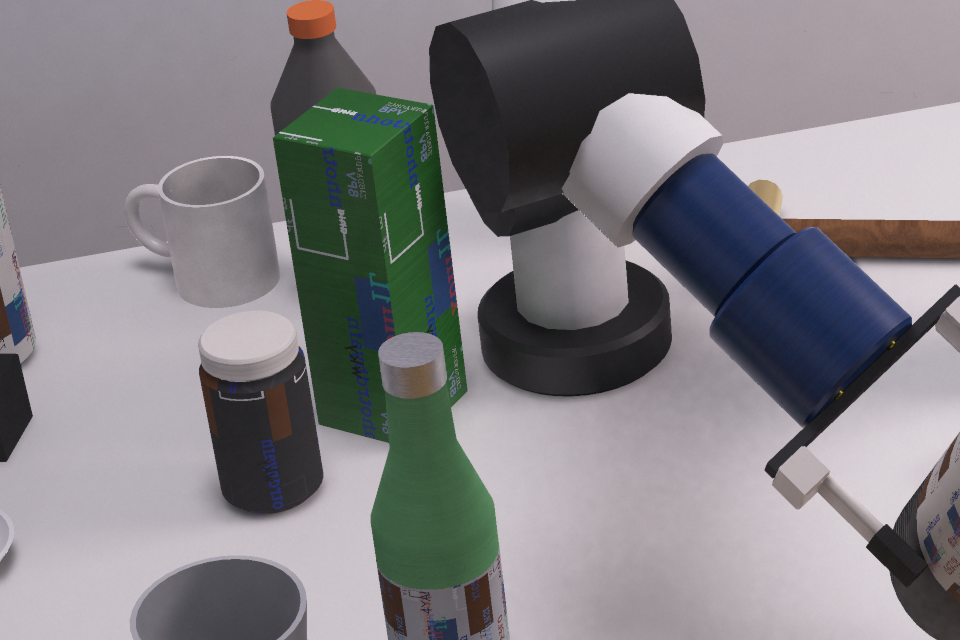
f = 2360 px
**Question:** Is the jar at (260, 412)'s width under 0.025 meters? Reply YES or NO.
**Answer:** NO

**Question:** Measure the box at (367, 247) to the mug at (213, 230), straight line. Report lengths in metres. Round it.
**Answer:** 0.2 meters

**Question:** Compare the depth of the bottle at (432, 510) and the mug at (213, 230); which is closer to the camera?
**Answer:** the bottle

